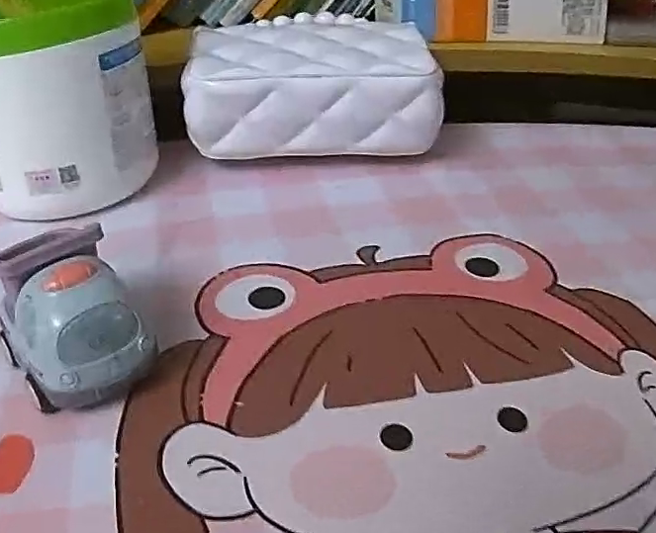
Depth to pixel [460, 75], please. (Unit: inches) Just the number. 17.6
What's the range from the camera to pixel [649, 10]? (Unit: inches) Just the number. 19.2
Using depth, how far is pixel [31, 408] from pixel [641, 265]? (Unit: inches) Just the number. 9.8
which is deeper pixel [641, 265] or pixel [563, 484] pixel [641, 265]
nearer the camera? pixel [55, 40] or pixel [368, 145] pixel [55, 40]
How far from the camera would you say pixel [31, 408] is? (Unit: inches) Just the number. 8.7
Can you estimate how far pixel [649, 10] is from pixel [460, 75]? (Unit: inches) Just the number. 7.0
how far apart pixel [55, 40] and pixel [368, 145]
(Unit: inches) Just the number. 6.1
